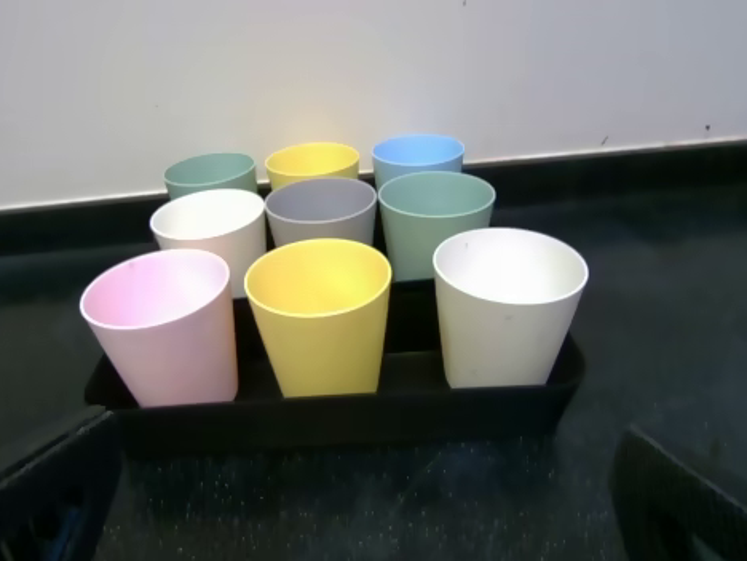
**Question:** How broad is the pink cup at (155, 304) in cm? Write numbers in words.
**Answer:** seven centimetres

**Question:** Could a parallel gripper set to 11 centimetres close around the white cup at (511, 274)?
**Answer:** yes

**Question:** Give me the range from the camera to the black tray. I need it in cm. Write numbers in words.
**Answer:** twenty-seven centimetres

**Question:** Which one is closer to the lens, the white cup at (511, 274) or the grey cup at (323, 206), in this image?
**Answer:** the white cup

**Question:** Please report the distance between the lens and the pink cup at (155, 304). I need it in cm. Write numbers in words.
**Answer:** twenty-nine centimetres

